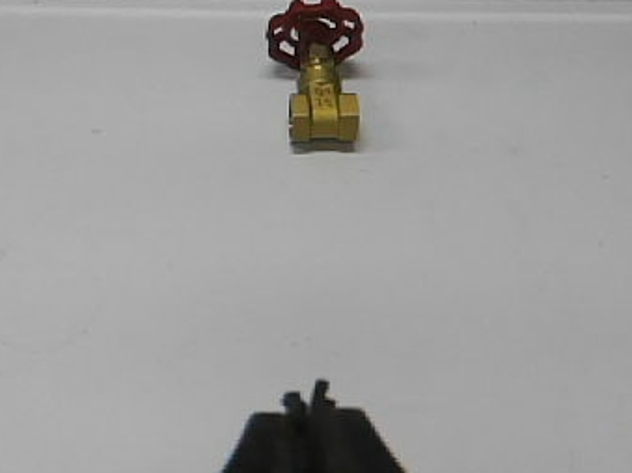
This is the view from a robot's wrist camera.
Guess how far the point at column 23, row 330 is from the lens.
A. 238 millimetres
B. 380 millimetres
B
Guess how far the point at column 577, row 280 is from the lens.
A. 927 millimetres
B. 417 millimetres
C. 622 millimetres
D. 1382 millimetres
B
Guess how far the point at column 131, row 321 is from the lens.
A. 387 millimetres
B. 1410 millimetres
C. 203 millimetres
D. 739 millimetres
A
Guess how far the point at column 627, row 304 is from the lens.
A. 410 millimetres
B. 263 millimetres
A
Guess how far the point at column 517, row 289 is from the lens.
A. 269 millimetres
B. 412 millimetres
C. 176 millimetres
B
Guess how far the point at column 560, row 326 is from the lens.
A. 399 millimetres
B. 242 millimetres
A
